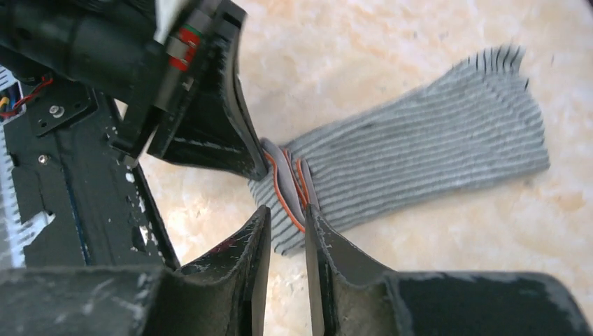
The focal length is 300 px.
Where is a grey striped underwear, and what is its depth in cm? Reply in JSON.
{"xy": [449, 139], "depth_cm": 23.2}
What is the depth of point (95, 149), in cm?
30.5
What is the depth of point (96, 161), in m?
0.30
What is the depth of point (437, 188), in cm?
22.2
